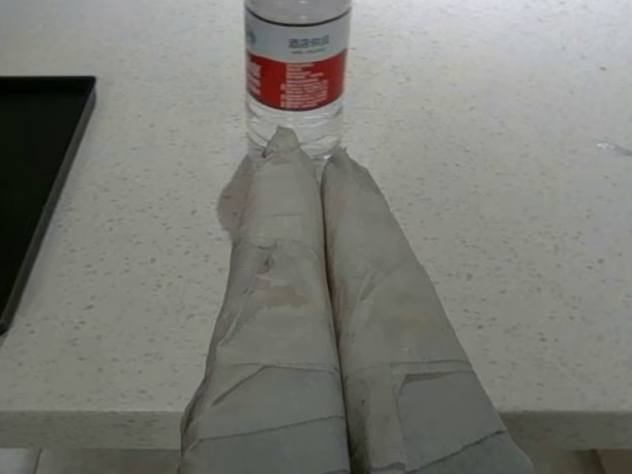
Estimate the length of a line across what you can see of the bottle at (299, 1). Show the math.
True span ≈ 5.8 cm
Edge pixels: (245, 0), (351, 3)
Span in pixels = √((351 - 245)² + (3 - 0)²) = 106 px
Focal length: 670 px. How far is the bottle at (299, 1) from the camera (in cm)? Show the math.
Distance = focal length × true span / span in pixels = 670 × 5.8 / 106 = 36.7 cm
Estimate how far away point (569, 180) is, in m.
0.437
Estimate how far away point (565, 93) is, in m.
0.508
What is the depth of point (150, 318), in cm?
36.2
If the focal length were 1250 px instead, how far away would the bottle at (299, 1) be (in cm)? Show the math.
Distance = focal length × true span / span in pixels = 1250 × 5.8 / 106 = 68.4 cm
